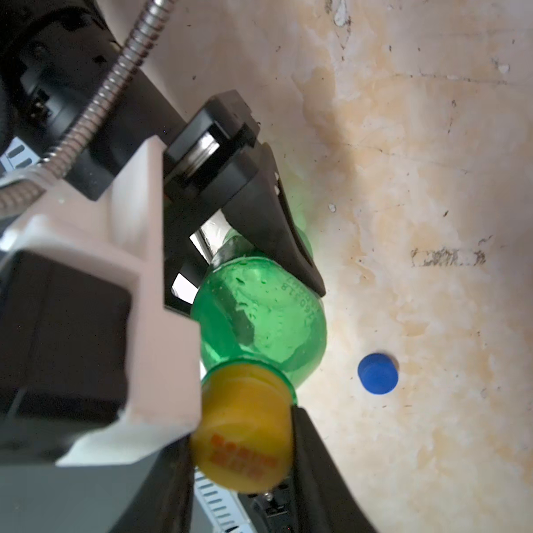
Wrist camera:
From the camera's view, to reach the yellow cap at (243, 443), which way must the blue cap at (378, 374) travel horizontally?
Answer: left
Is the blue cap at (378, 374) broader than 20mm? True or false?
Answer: true
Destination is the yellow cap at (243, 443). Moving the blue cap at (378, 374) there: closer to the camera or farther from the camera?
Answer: closer
